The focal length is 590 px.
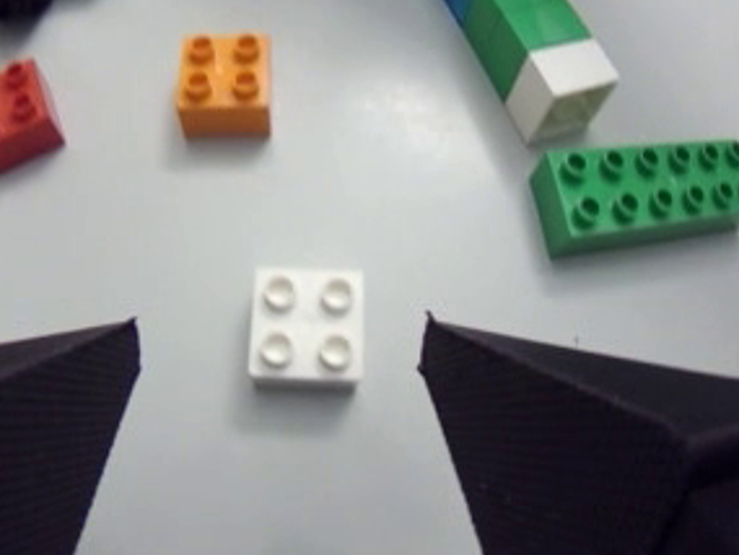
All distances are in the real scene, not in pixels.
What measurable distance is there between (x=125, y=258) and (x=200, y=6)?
0.113 m

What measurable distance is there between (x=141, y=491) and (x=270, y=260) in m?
0.084

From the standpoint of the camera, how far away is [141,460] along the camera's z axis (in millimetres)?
163

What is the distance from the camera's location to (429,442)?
17.5 centimetres

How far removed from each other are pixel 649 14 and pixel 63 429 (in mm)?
291

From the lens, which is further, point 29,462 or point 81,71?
point 81,71

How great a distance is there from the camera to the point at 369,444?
17.3 centimetres

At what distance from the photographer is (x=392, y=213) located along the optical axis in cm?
19.7

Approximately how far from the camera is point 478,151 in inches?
8.23

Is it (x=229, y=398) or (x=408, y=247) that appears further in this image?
(x=408, y=247)

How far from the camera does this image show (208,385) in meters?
0.173

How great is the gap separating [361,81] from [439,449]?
134mm

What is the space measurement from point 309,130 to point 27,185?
0.106 metres

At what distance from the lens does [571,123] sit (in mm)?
208

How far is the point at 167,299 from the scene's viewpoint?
17.9 centimetres

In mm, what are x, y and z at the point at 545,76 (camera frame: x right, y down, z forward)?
(61, -65, 185)

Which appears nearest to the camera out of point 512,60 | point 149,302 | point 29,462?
point 29,462

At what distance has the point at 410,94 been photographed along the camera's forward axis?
0.214 m

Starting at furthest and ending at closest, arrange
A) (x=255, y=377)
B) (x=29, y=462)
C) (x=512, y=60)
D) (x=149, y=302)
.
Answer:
(x=512, y=60), (x=149, y=302), (x=255, y=377), (x=29, y=462)

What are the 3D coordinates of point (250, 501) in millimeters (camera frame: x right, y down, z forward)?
(-33, 67, 164)

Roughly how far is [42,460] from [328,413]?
110 mm

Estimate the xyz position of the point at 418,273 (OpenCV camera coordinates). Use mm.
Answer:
(16, -1, 192)
